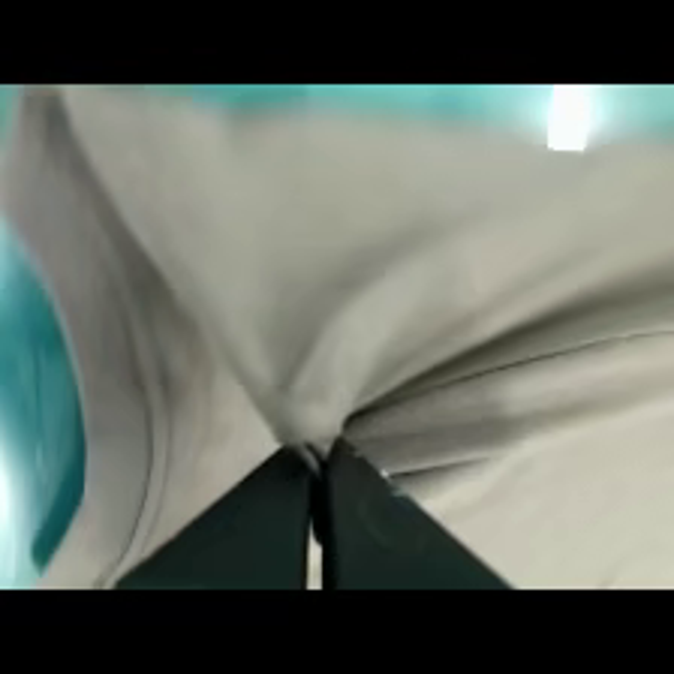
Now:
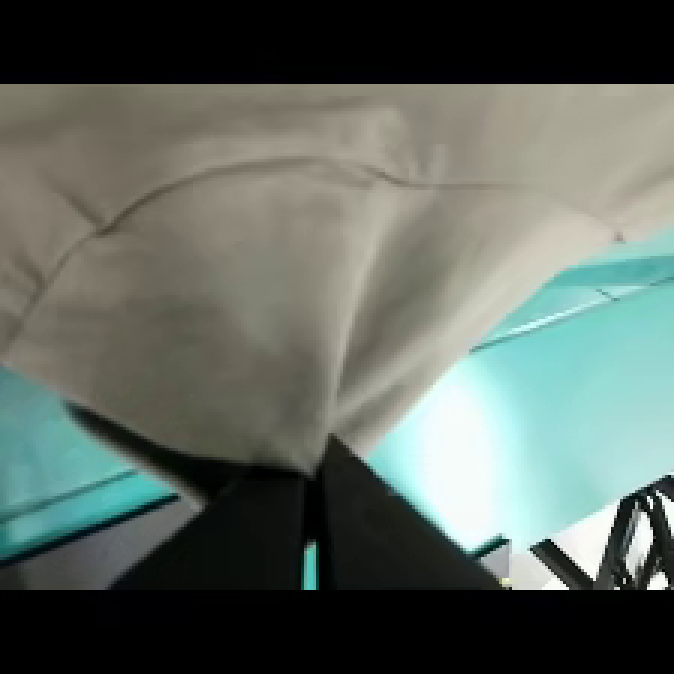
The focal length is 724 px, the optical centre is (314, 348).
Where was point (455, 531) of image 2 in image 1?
out of view
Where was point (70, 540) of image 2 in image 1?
out of view
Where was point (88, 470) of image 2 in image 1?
out of view
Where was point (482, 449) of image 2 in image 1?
out of view
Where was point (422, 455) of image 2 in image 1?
out of view
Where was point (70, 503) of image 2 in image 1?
out of view
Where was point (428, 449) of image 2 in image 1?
out of view
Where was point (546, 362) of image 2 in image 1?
out of view
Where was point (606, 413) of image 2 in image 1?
out of view
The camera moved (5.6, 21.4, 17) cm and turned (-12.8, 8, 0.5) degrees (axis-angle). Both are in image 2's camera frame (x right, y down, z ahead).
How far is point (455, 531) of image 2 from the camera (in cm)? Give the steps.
In image 1: out of view, so can't triangulate
Depth by eye ≈ 42.4 cm
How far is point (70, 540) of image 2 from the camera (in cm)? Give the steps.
In image 1: out of view, so can't triangulate
Depth by eye ≈ 29.7 cm
